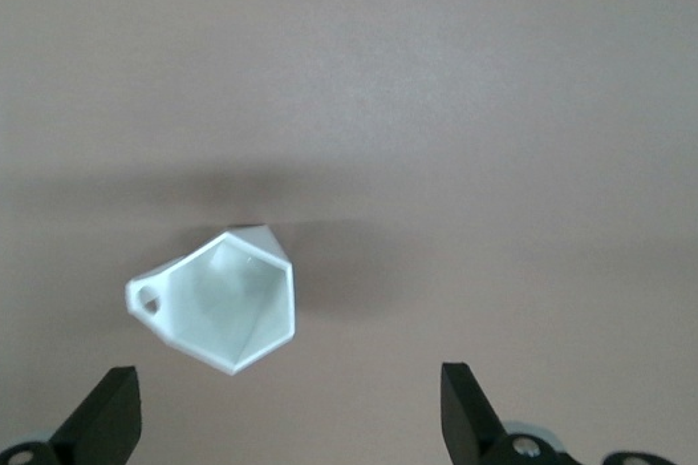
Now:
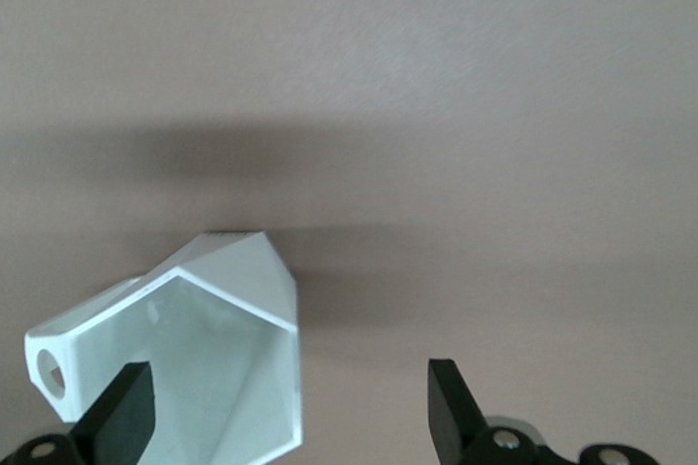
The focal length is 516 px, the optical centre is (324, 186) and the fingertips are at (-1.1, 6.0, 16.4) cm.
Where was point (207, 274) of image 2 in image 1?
[242, 237]
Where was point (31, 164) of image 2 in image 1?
[108, 185]
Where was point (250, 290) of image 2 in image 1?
[266, 248]
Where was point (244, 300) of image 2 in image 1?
[264, 252]
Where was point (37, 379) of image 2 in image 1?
[137, 306]
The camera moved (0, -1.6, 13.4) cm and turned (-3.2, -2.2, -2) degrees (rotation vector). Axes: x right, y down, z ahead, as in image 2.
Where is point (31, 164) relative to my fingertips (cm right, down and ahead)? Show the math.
In image 1: (108, 185)
Lens distortion: small
Without the rotation = (108, 185) rotated by (3.2, 2.2, 2) degrees = (131, 149)
Parallax in x = 131 - 31 = 100 px
Pixels from centre = 131 - 324 = -193 px
Depth = (focal length * move right - pixels from centre * move ahead) / parallax = (516 * 0 - (-193) * 13.4) / 100 = (0 - (-2586.2)) / 100 = 2586.2 / 100 = 25.9 cm
Right of the camera ≈ -14.9 cm
Down from the camera ≈ -1.2 cm
Offset = (right, down, depth) - fingertips = (-14.9, -1.2, 25.9) - (-1.1, 6.0, 16.4) = (-13.8, -7.2, 9.5) cm
Would the fingertips close on that exact spot? no
